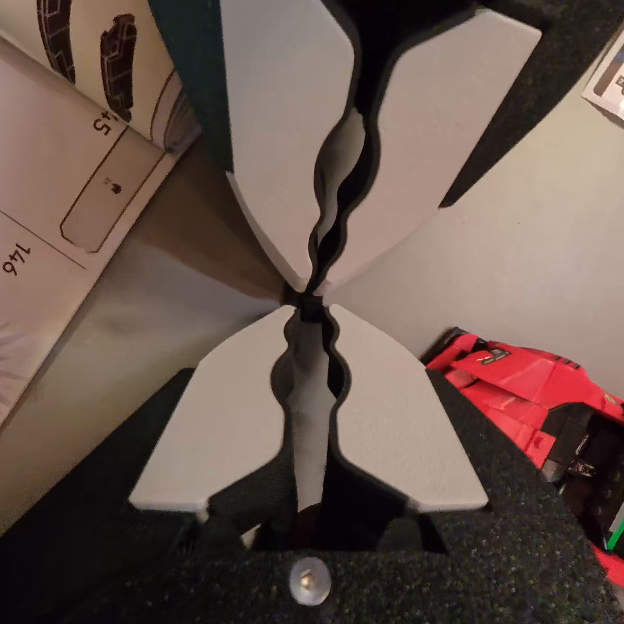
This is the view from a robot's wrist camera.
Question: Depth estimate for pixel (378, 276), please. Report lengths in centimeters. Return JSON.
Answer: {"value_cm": 15.0}

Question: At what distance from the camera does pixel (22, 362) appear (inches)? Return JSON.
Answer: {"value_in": 5.7}

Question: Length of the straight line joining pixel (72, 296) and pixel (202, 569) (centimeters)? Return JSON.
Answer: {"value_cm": 13.2}

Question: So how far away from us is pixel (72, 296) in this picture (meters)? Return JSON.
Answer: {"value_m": 0.145}

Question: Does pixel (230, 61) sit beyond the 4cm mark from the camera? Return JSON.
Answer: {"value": true}

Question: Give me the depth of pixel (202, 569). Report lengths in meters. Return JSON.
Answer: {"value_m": 0.049}

